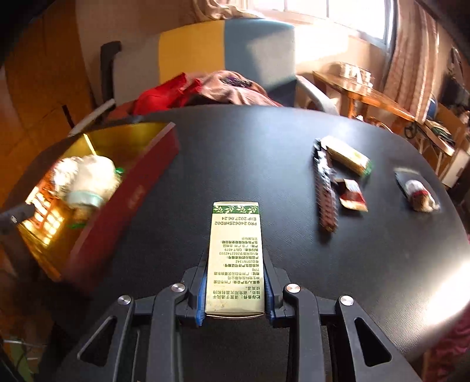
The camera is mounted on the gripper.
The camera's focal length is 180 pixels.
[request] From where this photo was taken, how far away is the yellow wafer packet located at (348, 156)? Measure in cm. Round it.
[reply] I'd estimate 25 centimeters.
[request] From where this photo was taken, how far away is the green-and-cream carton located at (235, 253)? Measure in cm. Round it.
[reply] I'd estimate 10 centimeters.
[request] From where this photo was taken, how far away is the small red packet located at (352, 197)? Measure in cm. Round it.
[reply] I'd estimate 20 centimeters.
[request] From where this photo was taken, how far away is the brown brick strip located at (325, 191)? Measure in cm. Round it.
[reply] I'd estimate 20 centimeters.
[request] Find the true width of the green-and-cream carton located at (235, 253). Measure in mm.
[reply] Around 30 millimeters, I'd say.
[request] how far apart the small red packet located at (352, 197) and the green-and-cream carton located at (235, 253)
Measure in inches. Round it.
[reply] I'd say 7 inches.
